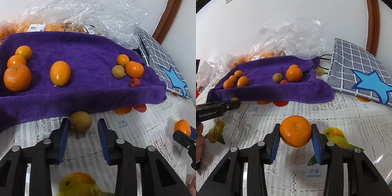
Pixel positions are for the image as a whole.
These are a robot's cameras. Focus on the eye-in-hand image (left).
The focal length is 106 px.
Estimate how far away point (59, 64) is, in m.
0.144
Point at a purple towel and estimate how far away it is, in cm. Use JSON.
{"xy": [85, 52], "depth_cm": 24.1}
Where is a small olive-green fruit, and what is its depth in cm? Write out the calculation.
Location: (80, 121)
Endpoints: (78, 111), (83, 132)
Apparent size = √((83 - 78)² + (132 - 111)²) = 22 px
True size ≈ 2.4 cm
Distance from the camera = focal length · true size / apparent size = 106 · 2.4 / 22 = 11.6 cm
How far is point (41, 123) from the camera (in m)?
0.115
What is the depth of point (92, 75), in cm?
18.7
